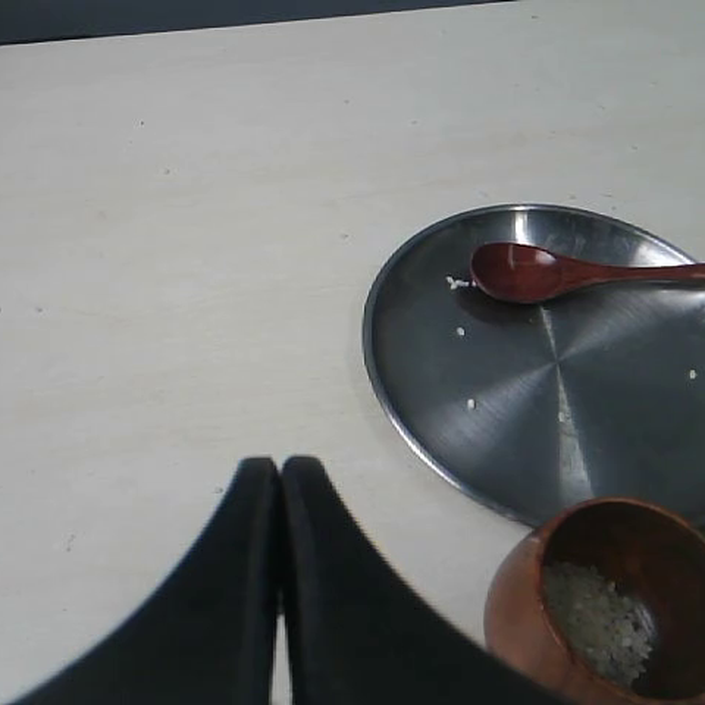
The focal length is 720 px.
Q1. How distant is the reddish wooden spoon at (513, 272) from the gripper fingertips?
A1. approx. 31.9 centimetres

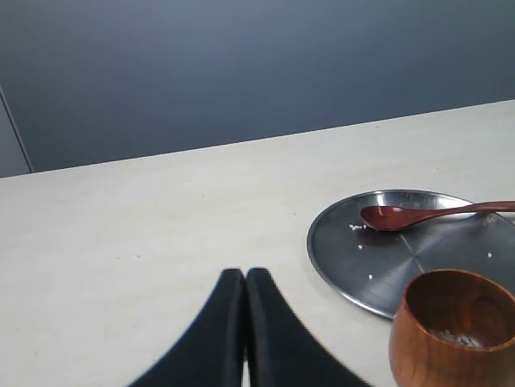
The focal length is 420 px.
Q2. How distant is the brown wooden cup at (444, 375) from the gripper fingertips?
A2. approx. 17.5 centimetres

